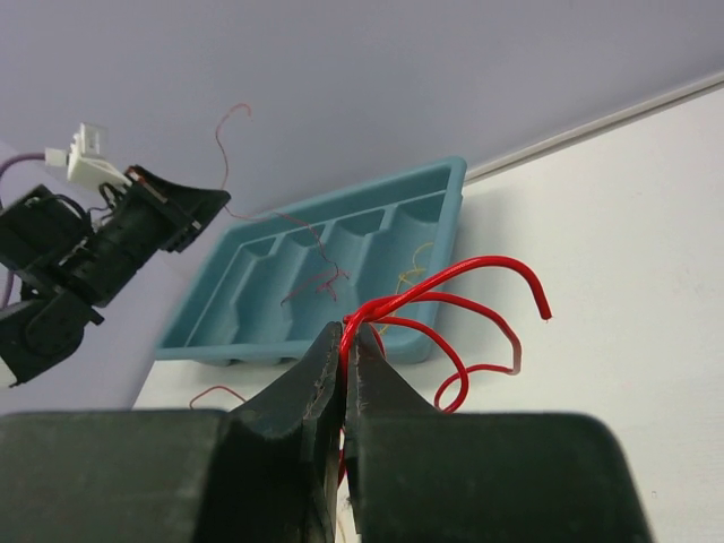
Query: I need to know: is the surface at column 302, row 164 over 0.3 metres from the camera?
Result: Yes
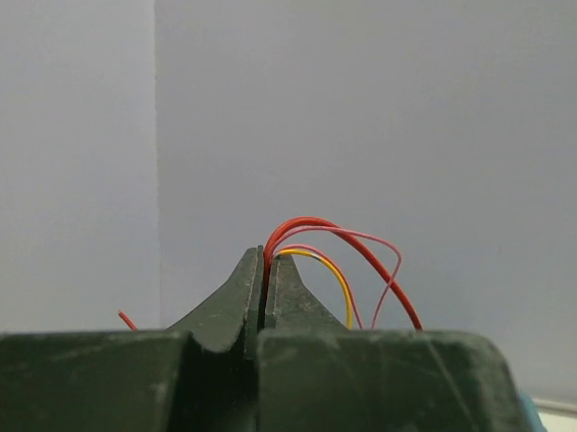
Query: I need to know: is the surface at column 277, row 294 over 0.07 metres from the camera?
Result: Yes
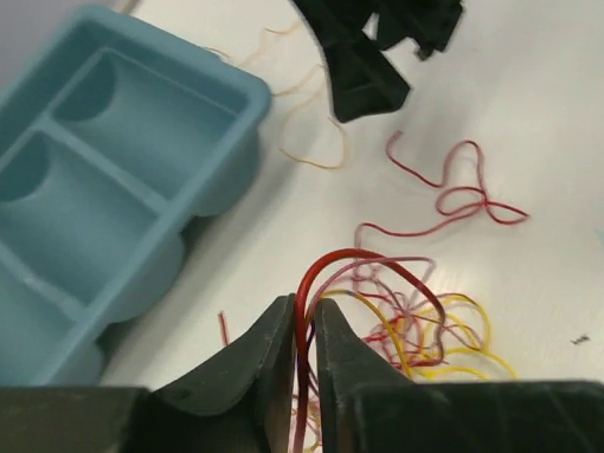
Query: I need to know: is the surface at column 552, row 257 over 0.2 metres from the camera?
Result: Yes
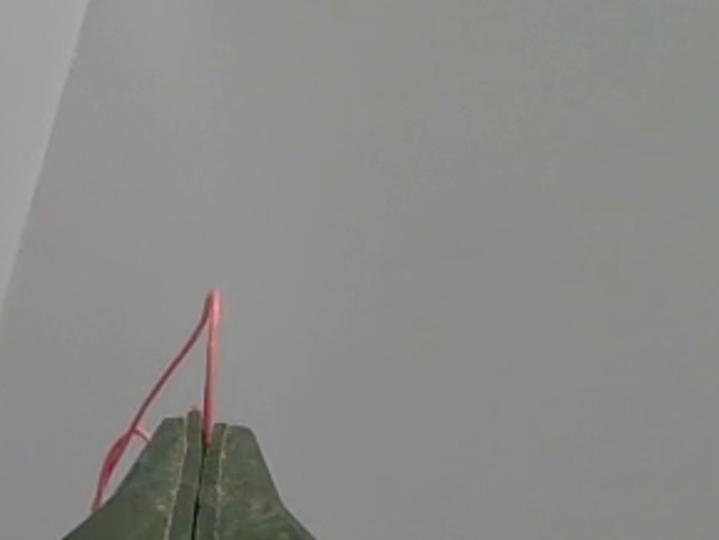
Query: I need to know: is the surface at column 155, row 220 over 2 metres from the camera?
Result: No
